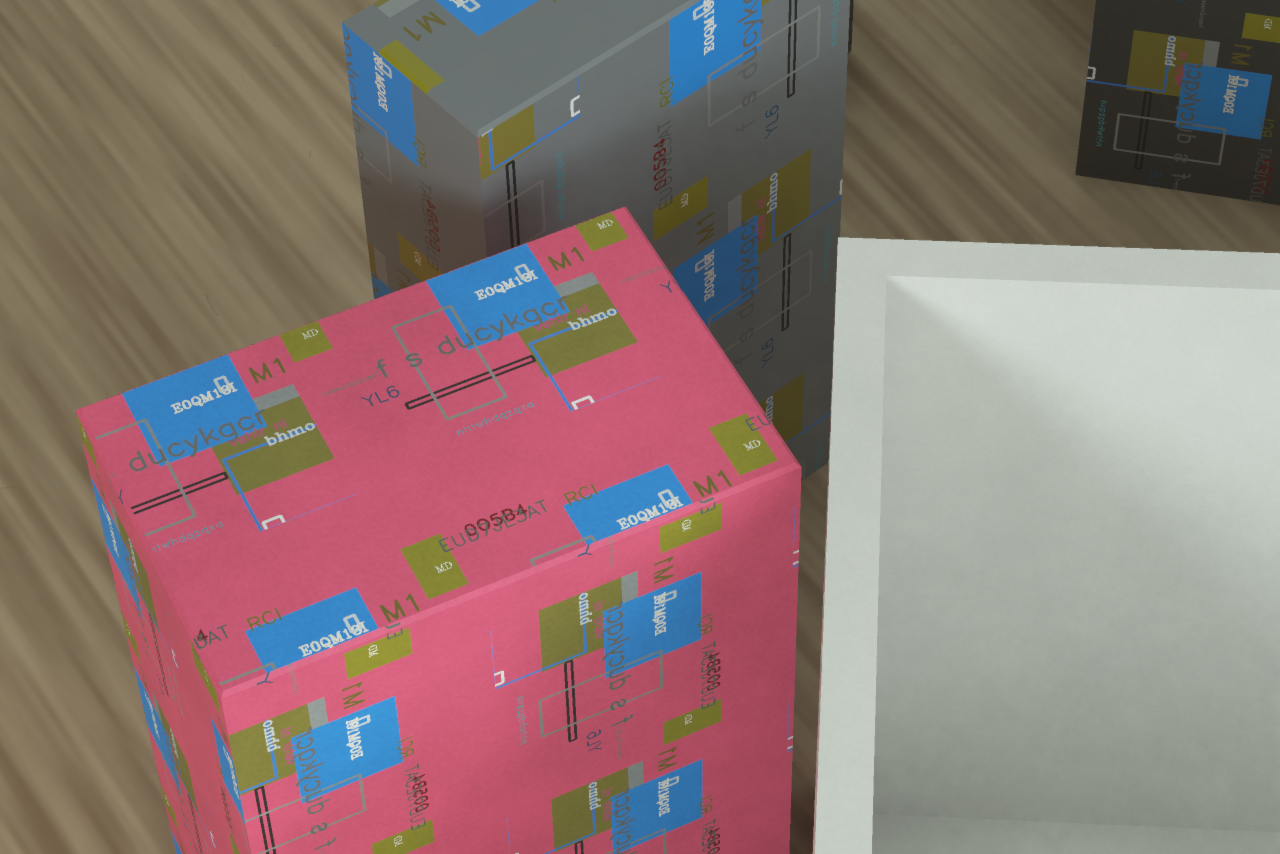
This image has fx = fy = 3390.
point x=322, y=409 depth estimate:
570 mm
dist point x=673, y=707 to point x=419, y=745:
51 mm
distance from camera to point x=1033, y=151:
831 mm
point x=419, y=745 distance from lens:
568 mm
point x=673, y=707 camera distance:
596 mm
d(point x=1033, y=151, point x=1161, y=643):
208 mm
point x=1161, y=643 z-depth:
653 mm
